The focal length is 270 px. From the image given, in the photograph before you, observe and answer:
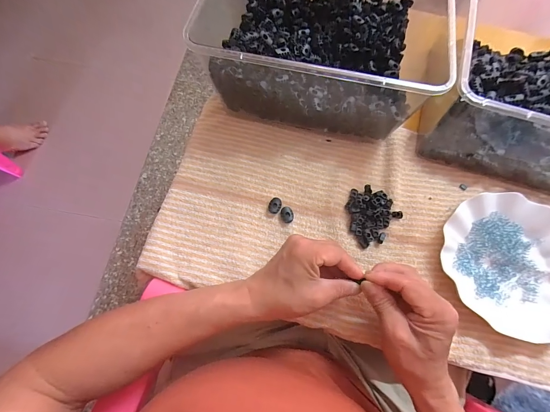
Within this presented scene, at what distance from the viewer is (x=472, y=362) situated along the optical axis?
0.328 metres

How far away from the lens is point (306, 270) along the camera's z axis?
0.278 metres

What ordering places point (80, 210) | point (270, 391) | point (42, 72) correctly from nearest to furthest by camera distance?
point (270, 391) < point (42, 72) < point (80, 210)

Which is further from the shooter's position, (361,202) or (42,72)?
(42,72)

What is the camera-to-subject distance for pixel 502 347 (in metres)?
0.330

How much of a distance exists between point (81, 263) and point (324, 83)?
146.5cm

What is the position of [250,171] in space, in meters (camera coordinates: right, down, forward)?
(-0.036, -0.052, 0.410)

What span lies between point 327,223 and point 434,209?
0.157 metres

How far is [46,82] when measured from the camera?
106.5cm

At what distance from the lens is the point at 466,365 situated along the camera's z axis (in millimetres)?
327

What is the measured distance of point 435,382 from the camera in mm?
250

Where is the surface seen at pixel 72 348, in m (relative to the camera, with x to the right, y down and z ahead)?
(-0.199, 0.141, 0.268)

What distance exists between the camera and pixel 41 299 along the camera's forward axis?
1.180 m

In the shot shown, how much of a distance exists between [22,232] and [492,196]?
4.998 ft

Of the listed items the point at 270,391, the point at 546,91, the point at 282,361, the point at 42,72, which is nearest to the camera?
the point at 270,391

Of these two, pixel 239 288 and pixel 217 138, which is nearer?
pixel 239 288

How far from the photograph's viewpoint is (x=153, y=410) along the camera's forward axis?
0.267 metres

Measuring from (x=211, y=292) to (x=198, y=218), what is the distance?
0.404ft

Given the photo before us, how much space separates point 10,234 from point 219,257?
3.917 ft

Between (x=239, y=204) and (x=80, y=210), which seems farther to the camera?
(x=80, y=210)

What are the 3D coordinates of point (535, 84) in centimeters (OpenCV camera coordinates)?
(36.2, -16.9, 37.9)

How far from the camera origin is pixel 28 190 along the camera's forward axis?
1.113 meters

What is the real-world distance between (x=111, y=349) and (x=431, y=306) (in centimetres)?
31.4
